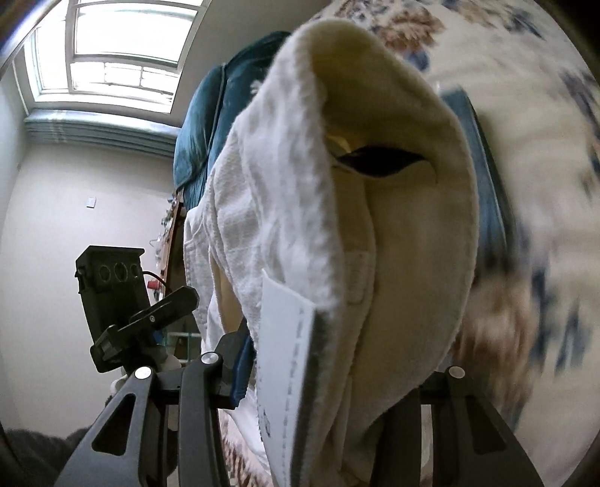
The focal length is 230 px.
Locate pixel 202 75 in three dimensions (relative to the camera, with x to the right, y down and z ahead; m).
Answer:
(-0.607, -1.104, 1.043)

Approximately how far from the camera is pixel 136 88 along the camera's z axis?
114.1 cm

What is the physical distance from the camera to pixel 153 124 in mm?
1345

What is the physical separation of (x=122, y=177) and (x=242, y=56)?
172.0 centimetres

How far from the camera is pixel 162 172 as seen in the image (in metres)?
1.78

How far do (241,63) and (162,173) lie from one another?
166.8 cm

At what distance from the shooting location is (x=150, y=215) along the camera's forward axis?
1722 millimetres

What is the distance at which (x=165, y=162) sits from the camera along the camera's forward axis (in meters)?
1.79

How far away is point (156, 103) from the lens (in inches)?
50.28

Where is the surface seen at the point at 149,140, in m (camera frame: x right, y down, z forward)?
(-1.246, -0.932, 1.474)

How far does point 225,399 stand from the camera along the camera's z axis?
0.07m

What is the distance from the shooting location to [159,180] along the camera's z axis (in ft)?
5.79

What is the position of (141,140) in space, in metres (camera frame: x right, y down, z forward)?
(-1.318, -0.932, 1.436)

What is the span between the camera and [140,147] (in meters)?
1.48
